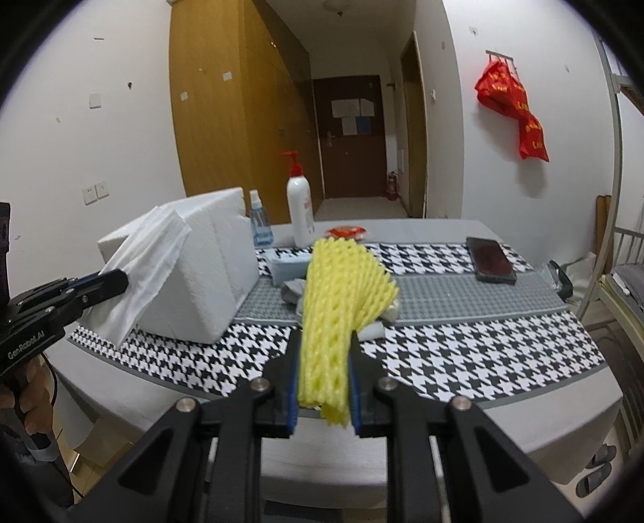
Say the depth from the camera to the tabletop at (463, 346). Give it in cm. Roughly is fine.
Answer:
24 centimetres
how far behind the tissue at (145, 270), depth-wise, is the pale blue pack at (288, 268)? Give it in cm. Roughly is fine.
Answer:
25 centimetres
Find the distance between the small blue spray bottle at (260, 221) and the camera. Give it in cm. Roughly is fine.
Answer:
54 centimetres
